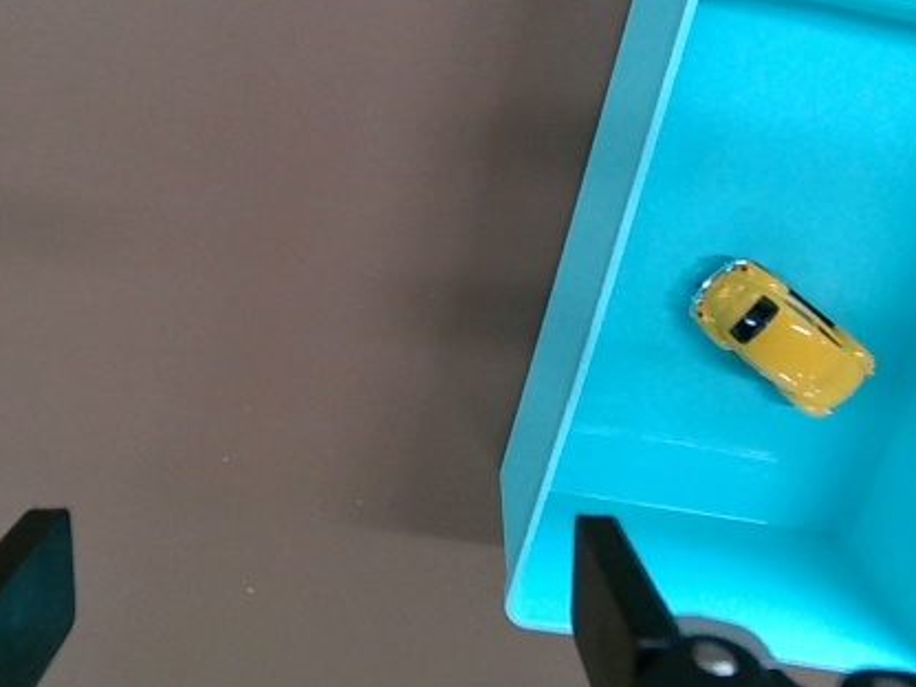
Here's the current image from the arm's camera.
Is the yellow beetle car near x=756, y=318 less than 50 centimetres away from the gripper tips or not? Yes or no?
Yes.
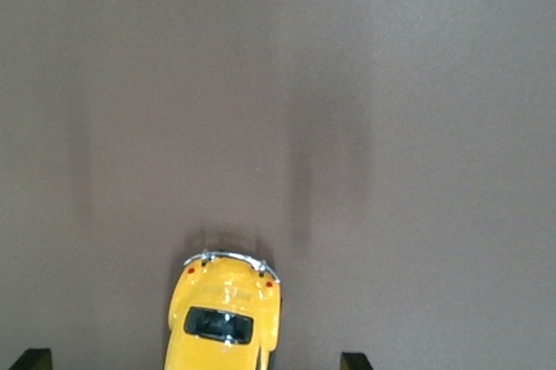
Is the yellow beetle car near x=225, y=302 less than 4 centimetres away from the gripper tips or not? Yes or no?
Yes.
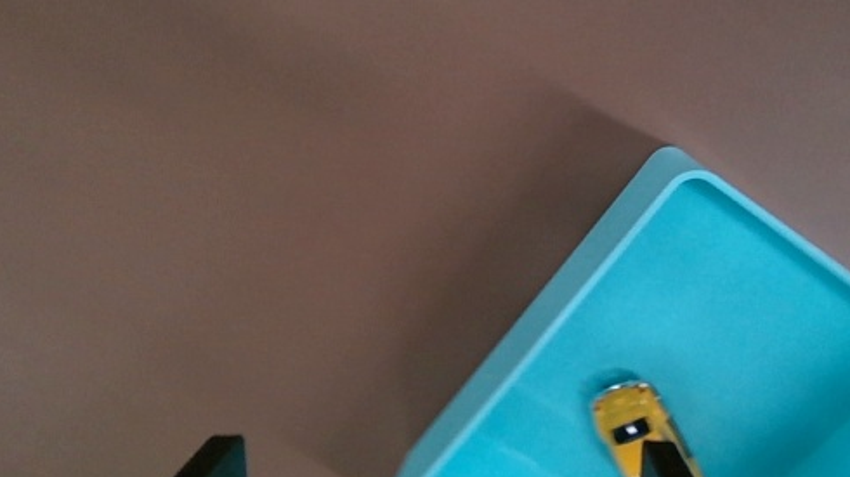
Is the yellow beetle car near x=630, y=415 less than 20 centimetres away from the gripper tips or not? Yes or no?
No.
